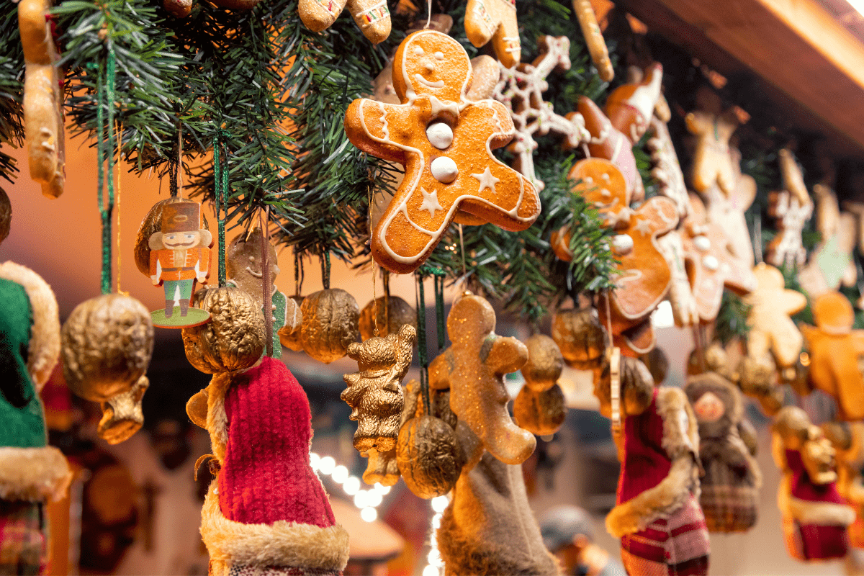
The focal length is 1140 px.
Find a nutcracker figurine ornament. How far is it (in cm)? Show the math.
Pixel: (180, 263)
Opposite edges: (177, 327), (182, 201)
Apparent size = sqrt((182 - 177)^2 + (327 - 201)^2) = 126 px
True size: about 4.8 cm
Depth = focal length * true size / apparent size = 1140 * 4.8 / 126 = 43.4 cm
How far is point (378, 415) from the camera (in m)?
0.440
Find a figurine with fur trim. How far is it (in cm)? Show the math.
Pixel: (808, 489)
Opposite edges: (790, 406), (824, 558)
Apparent size = sqrt((824 - 790)^2 + (558 - 406)^2) = 156 px
True size: about 11.1 cm
Depth = focal length * true size / apparent size = 1140 * 11.1 / 156 = 81.1 cm
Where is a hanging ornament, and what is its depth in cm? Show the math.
Pixel: (441, 144)
Opposite edges: (423, 30), (439, 240)
Apparent size = sqrt((439 - 423)^2 + (240 - 30)^2) = 211 px
True size: about 8.5 cm
Depth = focal length * true size / apparent size = 1140 * 8.5 / 211 = 45.9 cm
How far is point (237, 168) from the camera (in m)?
0.476
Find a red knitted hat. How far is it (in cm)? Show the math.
Pixel: (271, 453)
Opposite edges: (262, 361), (277, 520)
Apparent size = sqrt((277 - 262)^2 + (520 - 361)^2) = 160 px
True size: about 6.2 cm
Depth = focal length * true size / apparent size = 1140 * 6.2 / 160 = 44.2 cm
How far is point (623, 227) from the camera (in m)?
0.596
